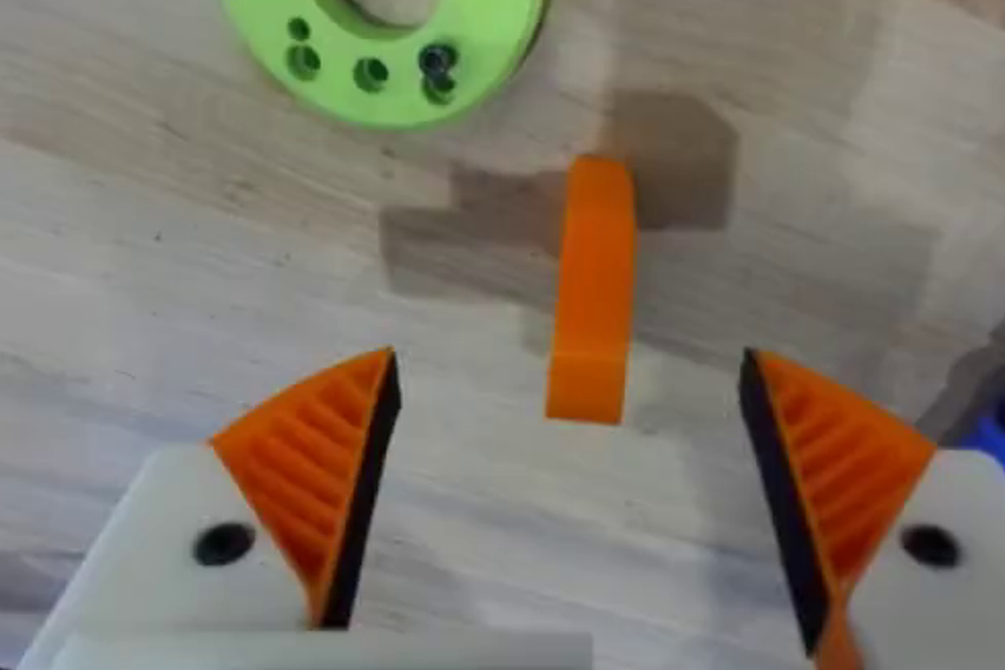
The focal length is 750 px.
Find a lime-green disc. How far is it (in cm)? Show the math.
Position in the image: (346, 60)
Edge pixels: (259, 59), (520, 59)
Apparent size = 520 − 259 = 261 px
Real size ≈ 7.3 cm
Depth = focal length × real size ÷ apparent size = 750 × 7.3 ÷ 261 = 21.0 cm
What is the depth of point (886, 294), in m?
0.264
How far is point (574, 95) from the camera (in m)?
0.231
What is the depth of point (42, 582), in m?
0.365
